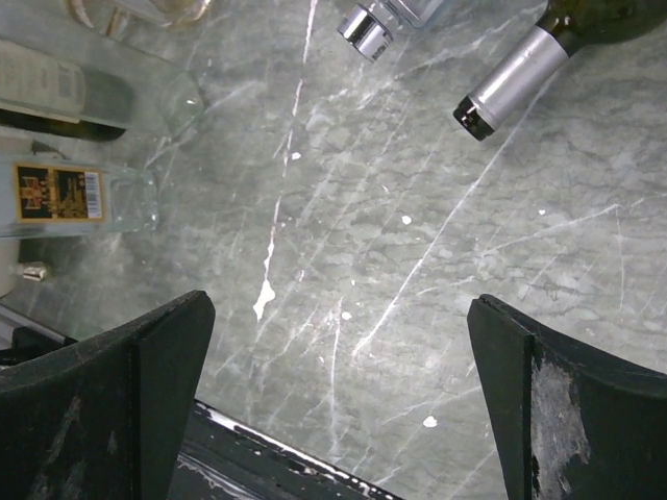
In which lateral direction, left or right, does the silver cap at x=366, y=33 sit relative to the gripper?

Right.

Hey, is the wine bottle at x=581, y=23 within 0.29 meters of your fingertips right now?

Yes.

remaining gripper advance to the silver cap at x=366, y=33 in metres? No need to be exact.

Approximately 0.21 meters.

